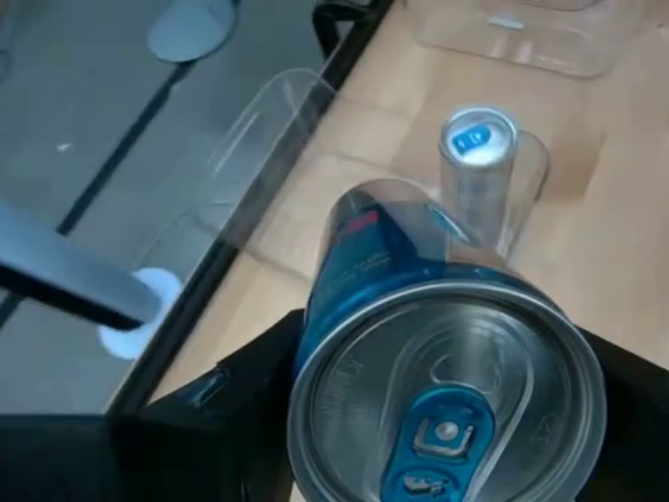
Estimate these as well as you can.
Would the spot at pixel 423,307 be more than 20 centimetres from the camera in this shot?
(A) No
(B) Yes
A
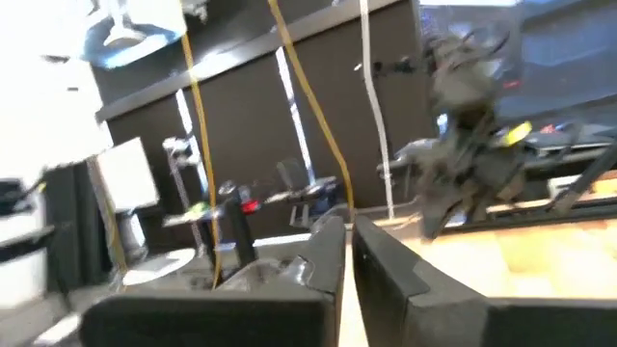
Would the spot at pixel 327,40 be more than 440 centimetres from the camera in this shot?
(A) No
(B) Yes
A
